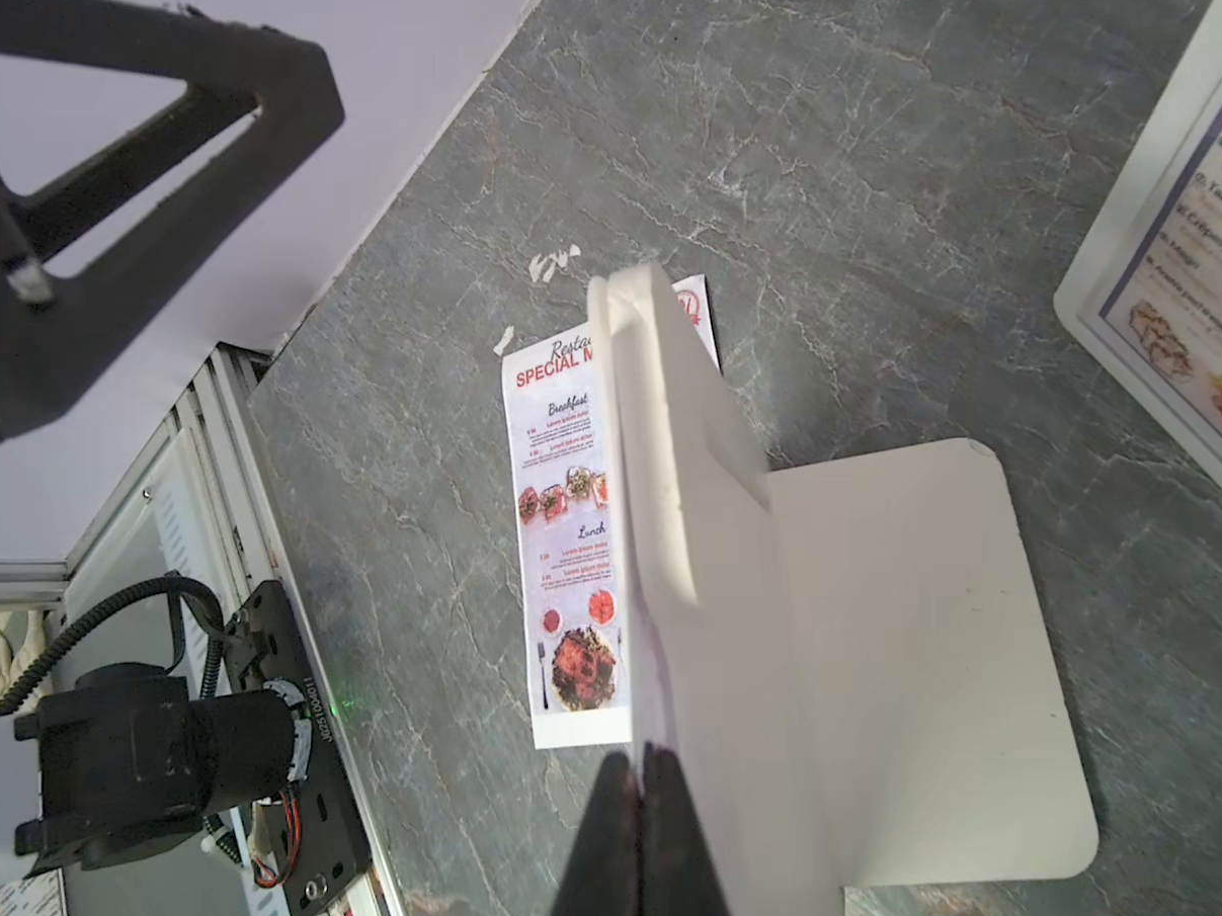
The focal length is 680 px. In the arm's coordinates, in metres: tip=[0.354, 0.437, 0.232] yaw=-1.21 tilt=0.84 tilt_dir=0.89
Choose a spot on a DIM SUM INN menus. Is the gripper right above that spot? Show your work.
DIM SUM INN menus: at (561, 483)
Going straight down, the gripper lands at: (894, 661)
Error right in the picture: about -0.168 m
Error up in the picture: about 0.078 m
Picture right, in the arm's axes = (cos(yaw), sin(yaw)) = (cos(-1.21), sin(-1.21)) = (0.353, -0.936)
Picture up, in the arm's axes = (-sin(yaw), cos(yaw)) = (0.936, 0.353)
Move = error right * picture right + error up * picture up = -0.168 * (0.353, -0.936) + 0.078 * (0.936, 0.353) = (0.014, 0.185) m
Goal = tip + move = (0.354, 0.437) + (0.014, 0.185) = (0.368, 0.622) m
Distance to move = sqrt(0.014^2 + 0.185^2) = 0.186 m
Lined up (within 0.02 m)? 0.186 >= 0.02, so no
